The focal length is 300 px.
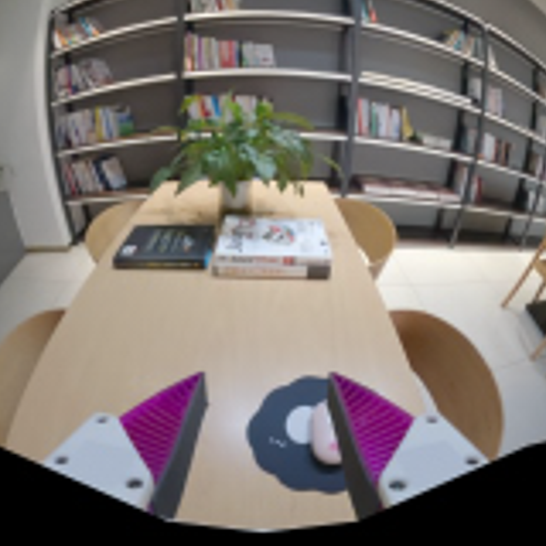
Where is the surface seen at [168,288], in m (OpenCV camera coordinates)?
(-0.231, 0.035, 0.638)

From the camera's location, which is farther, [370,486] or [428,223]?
[428,223]

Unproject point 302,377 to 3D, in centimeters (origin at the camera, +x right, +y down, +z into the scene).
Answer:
(4.8, 17.2, 47.1)

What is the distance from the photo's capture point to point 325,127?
201.0 cm

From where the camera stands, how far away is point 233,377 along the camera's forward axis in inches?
18.34

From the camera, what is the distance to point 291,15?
1.295 m

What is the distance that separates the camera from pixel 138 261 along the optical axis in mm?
679

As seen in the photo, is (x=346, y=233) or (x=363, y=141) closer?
(x=346, y=233)

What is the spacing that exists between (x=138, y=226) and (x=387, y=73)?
205.5 cm

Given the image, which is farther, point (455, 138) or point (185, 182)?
point (455, 138)

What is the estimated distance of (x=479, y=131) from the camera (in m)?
1.668

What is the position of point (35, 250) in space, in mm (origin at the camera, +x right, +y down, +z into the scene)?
(-2223, -185, 2134)

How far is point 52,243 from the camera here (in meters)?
2.100

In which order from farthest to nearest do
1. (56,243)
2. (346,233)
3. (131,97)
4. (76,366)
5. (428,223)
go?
(428,223)
(56,243)
(131,97)
(346,233)
(76,366)

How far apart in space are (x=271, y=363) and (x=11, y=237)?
2.757 meters

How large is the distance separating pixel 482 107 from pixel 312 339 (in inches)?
89.25

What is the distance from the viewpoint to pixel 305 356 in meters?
0.507

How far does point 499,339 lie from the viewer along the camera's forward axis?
1.491 m

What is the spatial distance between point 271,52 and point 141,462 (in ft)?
7.091

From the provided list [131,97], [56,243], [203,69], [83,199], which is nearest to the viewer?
[203,69]

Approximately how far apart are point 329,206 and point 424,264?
5.051 feet

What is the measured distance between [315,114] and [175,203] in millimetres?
1488

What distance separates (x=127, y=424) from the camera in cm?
9.6
